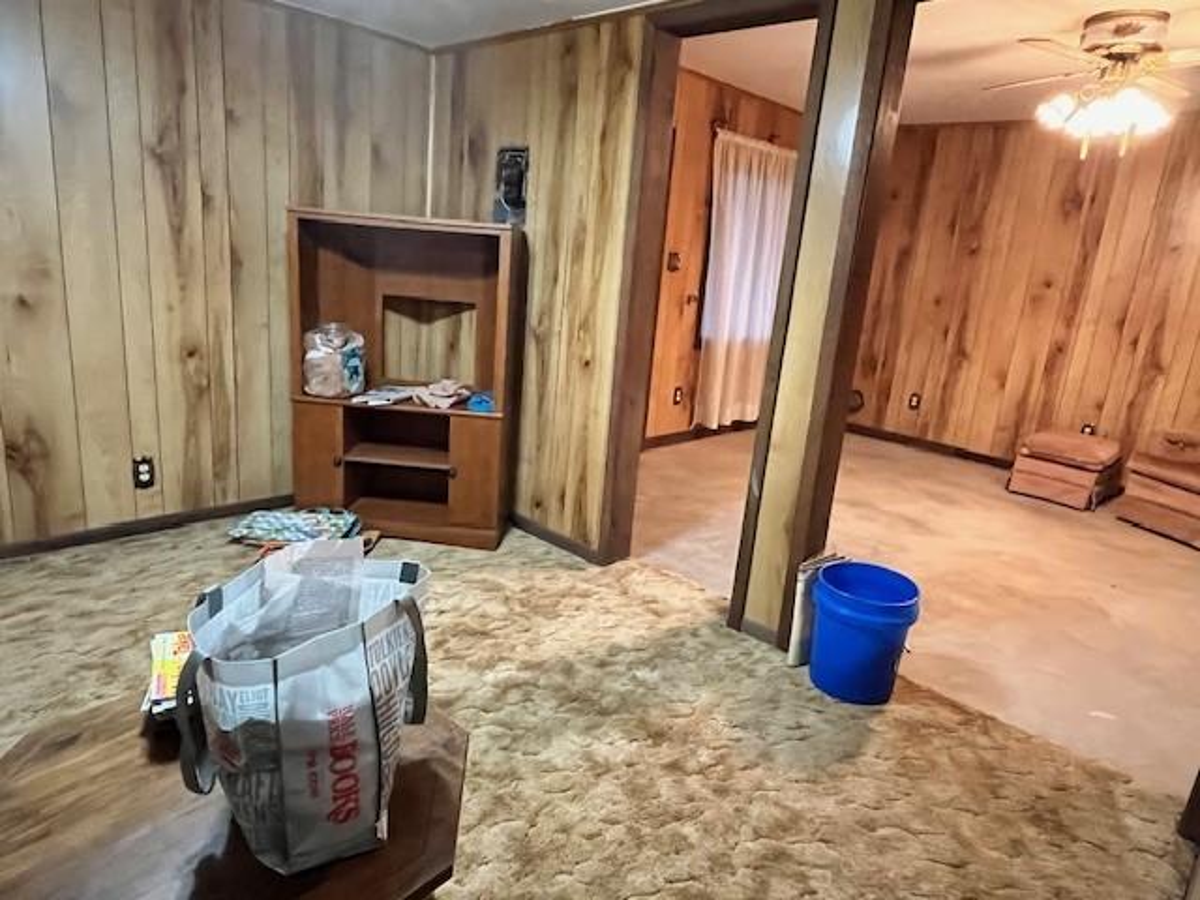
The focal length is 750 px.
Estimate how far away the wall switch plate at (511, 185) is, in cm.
315.4
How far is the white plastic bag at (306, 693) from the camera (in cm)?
86.4
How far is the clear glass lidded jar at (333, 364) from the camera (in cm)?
312.9
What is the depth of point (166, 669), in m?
1.172
